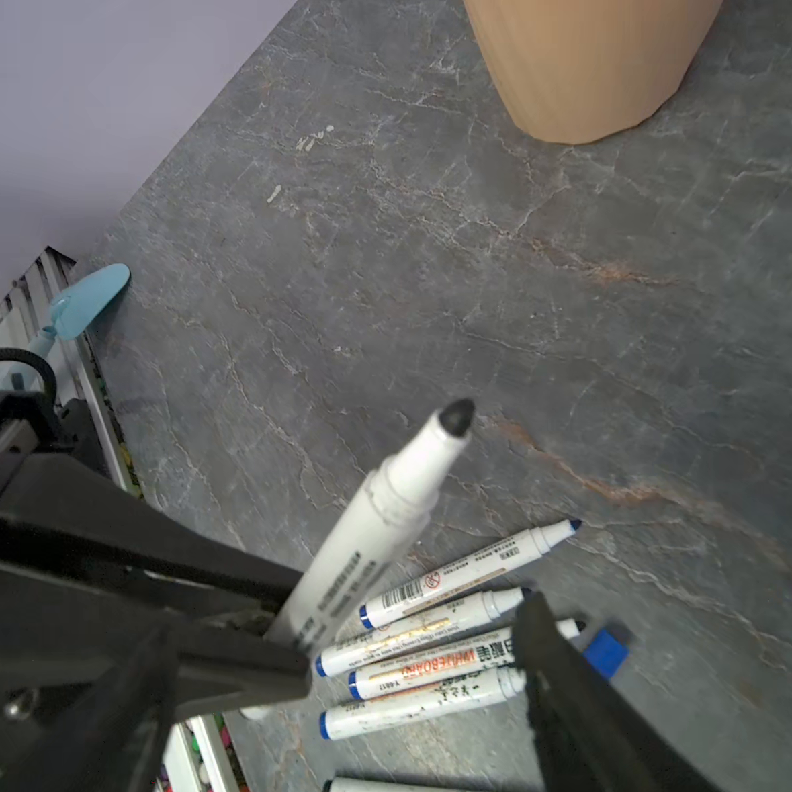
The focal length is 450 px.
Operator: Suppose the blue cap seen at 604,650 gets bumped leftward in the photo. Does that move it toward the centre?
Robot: yes
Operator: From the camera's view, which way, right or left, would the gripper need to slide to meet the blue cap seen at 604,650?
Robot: right
